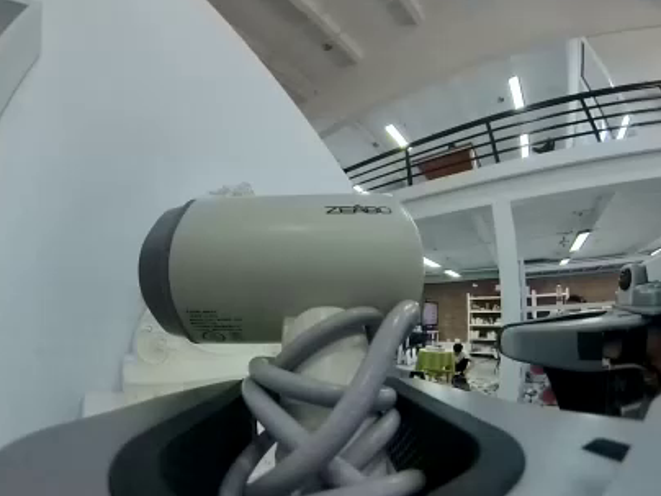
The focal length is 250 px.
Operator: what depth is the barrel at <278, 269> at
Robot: 3.8 in
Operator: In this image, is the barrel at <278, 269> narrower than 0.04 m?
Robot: No
